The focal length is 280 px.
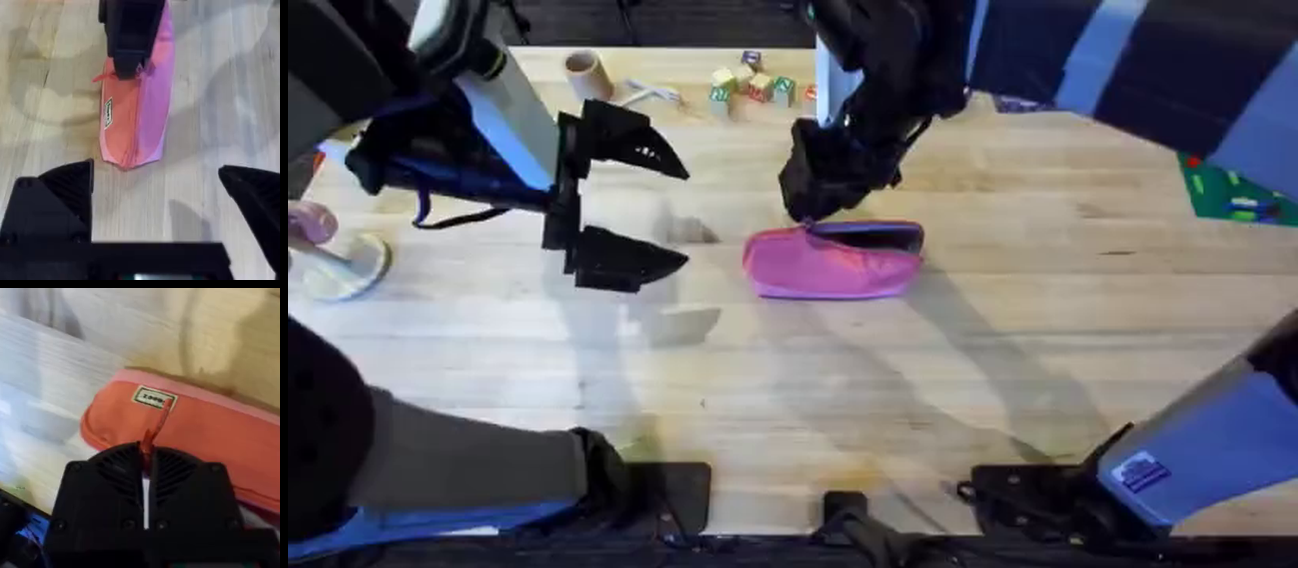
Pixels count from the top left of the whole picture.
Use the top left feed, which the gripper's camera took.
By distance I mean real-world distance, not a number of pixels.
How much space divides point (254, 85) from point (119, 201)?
0.262 meters

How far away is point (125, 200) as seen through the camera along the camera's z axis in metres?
0.351

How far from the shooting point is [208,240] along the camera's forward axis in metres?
0.348

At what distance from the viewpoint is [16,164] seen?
1.150ft

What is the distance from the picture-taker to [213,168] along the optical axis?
15.09 inches

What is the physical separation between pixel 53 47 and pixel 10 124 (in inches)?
5.70

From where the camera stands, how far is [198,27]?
0.481m

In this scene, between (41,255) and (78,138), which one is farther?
(78,138)

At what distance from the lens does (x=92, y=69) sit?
42.4 cm

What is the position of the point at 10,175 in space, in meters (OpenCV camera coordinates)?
(-0.166, 0.046, 0.344)

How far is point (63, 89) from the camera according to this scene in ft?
1.324

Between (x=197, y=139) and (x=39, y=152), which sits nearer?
(x=39, y=152)

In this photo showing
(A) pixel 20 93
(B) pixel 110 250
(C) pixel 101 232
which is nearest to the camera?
(B) pixel 110 250

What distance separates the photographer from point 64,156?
363mm

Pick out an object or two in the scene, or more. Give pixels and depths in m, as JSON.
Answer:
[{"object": "bag", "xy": [142, 116], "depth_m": 0.311}]

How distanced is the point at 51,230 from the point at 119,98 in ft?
0.704

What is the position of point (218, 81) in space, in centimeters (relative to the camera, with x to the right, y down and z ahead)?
(11.3, -8.6, 44.1)

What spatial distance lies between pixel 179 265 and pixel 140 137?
0.724ft
